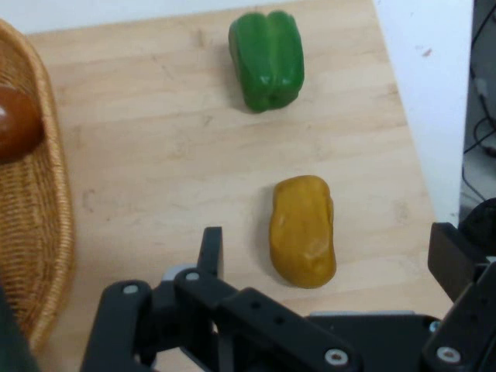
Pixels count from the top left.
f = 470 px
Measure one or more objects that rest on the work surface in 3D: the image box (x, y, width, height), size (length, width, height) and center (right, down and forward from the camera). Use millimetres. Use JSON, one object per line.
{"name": "yellow bell pepper", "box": [270, 176, 66, 112], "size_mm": [86, 50, 49], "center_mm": [43, 41, 392]}
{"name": "green bell pepper", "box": [229, 11, 75, 101], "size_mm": [72, 63, 64], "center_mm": [17, -112, 444]}

